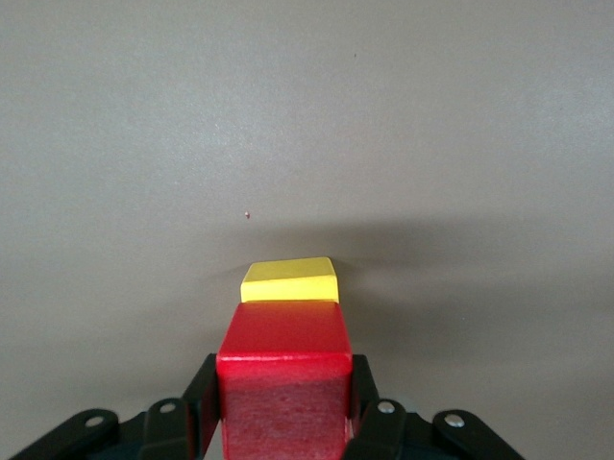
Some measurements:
The yellow block at (288, 279) is how far from the camera in centimeters? Leave out the unit. -> 19.0
What's the depth of the red block at (284, 384) in this frame in centimeters? Leave out the unit. -> 13.7
Let me know the depth of the tabletop at (307, 114). (Unit: centimeters) Leave out the unit. -> 22.4
I need to know if point (504, 300) is closer than 60 centimetres to the camera. -> Yes
